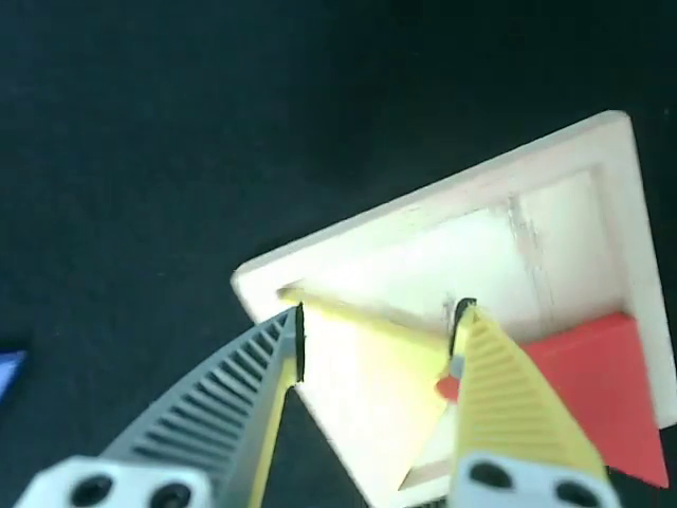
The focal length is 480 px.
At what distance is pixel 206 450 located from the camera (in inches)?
3.19

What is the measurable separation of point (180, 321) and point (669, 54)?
6.30 inches

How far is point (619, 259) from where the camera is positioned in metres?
0.151

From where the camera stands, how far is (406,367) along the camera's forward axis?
0.162 m

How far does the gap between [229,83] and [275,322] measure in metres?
0.064

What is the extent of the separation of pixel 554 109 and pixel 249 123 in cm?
8.3

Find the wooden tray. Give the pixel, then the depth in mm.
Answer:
(423,201), 142 mm

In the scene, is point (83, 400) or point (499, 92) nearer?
point (499, 92)

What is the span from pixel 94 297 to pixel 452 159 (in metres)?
0.120

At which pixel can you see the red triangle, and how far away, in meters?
(592, 392), 0.162 meters

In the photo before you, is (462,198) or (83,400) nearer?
(462,198)

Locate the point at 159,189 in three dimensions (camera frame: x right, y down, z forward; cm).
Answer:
(-4.9, -1.7, 14.1)

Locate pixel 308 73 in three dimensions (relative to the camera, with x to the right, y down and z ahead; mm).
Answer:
(-5, -46, 128)

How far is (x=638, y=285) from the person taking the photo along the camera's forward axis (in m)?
0.152

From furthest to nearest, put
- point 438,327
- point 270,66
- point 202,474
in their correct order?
point 438,327, point 270,66, point 202,474

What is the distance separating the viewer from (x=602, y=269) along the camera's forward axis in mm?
153

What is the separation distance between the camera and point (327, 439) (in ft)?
0.594

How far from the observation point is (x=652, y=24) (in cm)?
12.2

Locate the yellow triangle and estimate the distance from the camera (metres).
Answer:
(360,381), 0.166 metres

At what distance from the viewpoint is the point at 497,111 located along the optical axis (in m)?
0.131
